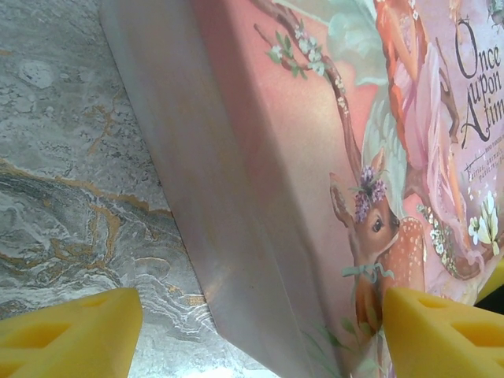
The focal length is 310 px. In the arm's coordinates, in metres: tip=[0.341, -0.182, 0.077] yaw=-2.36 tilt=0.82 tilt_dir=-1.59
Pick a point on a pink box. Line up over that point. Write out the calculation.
Pink box: pixel (323, 134)
Where the gripper would land: (260, 305)
Gap right in the image ≈ 0.003 m
Gap up in the image ≈ 0.048 m
Image right, in the arm's axes = (cos(yaw), sin(yaw)) = (cos(-2.36), sin(-2.36)) = (-0.710, -0.704)
Image up, in the arm's axes = (-sin(yaw), cos(yaw)) = (0.704, -0.710)
Move = gap right × image right + gap up × image up = 0.003 × (-0.710, -0.704) + 0.048 × (0.704, -0.710) = (0.032, -0.036) m
Goal = tip + move = (0.341, -0.182) + (0.032, -0.036) = (0.373, -0.218) m
Length of the move = √(0.032² + (-0.036)²) = 0.048 m
Lined up before moving (within 0.02 m)? 0.048 ≥ 0.02, so no
